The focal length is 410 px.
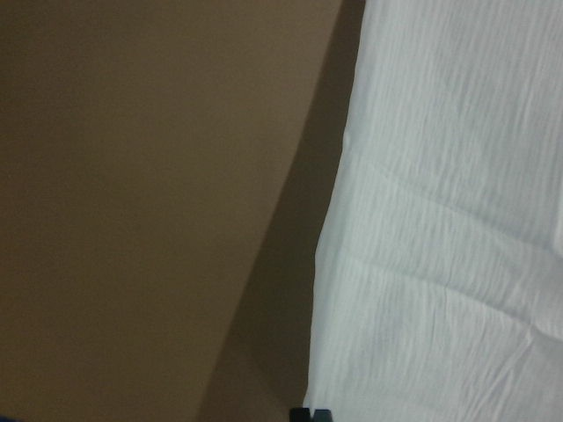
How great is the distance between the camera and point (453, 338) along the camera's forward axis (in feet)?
0.724

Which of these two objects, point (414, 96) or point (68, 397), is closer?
point (68, 397)

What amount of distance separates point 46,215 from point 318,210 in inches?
4.97

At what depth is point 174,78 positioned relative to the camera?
7.81 inches

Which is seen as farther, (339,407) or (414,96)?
(414,96)

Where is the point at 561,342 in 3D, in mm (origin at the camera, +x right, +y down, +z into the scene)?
(162, 75, 236)

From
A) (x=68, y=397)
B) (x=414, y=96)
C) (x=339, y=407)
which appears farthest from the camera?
(x=414, y=96)

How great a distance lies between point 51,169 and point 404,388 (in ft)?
0.664

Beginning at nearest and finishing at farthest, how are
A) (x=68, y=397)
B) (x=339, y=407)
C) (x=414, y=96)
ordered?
(x=68, y=397) → (x=339, y=407) → (x=414, y=96)

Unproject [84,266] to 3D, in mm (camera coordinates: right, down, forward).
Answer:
(-89, 24, 183)

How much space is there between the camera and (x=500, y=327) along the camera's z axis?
0.748 ft

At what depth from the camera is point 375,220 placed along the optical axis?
0.213m

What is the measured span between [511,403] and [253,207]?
180 mm

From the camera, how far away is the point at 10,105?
0.596 ft

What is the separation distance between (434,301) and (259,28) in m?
0.170

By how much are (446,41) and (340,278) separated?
0.485ft

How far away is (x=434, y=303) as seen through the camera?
0.718 ft

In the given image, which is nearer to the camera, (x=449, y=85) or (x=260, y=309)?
(x=260, y=309)

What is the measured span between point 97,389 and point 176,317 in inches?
1.77

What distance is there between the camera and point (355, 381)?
8.14 inches

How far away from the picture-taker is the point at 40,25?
186 millimetres

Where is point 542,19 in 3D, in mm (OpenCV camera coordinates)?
(161, -120, 250)

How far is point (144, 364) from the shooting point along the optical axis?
0.610ft
